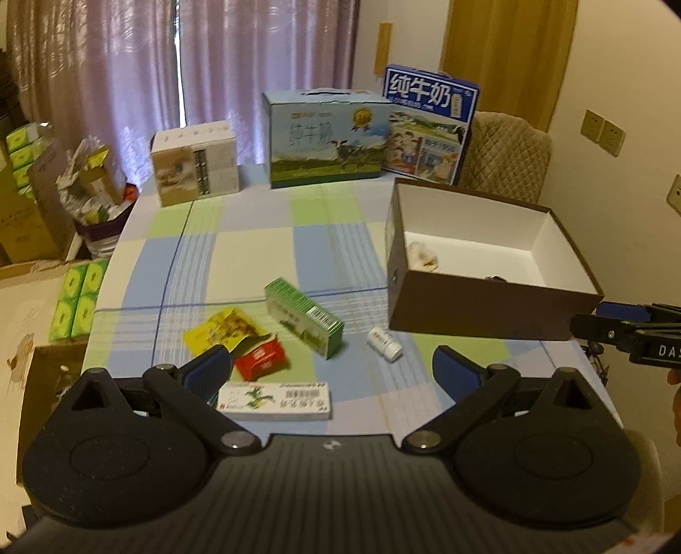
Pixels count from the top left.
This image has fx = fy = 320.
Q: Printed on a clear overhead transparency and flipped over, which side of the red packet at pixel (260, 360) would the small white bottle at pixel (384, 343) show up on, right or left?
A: Left
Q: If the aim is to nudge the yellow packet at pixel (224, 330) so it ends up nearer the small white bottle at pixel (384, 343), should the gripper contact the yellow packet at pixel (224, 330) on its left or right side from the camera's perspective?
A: Left
